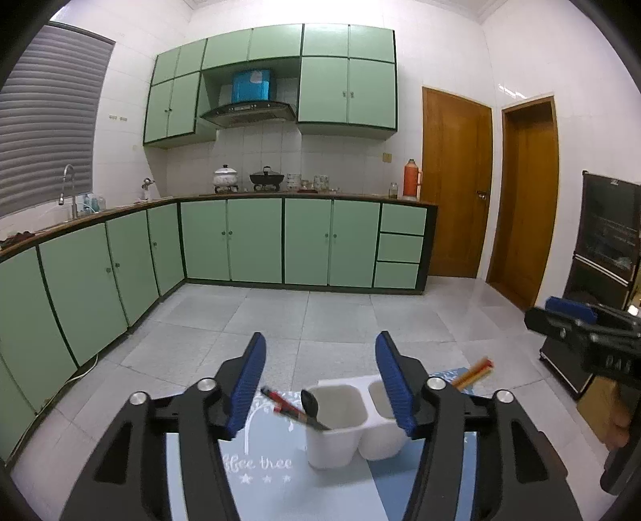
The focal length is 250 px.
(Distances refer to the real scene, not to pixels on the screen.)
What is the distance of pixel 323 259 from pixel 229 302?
0.801 metres

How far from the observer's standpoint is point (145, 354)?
43.04 inches

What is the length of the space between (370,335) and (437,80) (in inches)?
101.15

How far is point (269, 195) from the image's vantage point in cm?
176.6

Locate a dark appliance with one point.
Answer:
(601, 257)

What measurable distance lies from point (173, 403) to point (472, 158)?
2.870m

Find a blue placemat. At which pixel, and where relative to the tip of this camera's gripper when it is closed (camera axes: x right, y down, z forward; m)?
(281, 481), offset (-0.053, 0.248, 0.109)

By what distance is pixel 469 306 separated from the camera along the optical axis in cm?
182.2

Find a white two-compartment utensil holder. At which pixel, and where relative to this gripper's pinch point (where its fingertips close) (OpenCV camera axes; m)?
(341, 437), offset (0.023, 0.145, 0.093)

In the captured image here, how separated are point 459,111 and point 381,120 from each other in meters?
1.141

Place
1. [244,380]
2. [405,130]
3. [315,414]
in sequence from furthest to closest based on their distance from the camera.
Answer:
[405,130] > [315,414] > [244,380]

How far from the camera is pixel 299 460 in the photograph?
0.277 meters

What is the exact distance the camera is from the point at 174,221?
69.87 inches

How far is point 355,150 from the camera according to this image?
2101 millimetres

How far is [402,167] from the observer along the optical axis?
6.990ft

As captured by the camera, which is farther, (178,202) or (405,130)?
(405,130)

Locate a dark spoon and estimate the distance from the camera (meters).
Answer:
(309, 402), 0.256 meters

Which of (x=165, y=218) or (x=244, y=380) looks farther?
(x=165, y=218)

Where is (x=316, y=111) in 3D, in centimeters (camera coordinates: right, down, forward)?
(-2.7, -124.4, 160.2)

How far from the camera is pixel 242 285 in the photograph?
2.043 metres

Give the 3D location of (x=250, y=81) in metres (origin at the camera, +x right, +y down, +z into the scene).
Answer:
(-0.615, -1.692, 1.620)
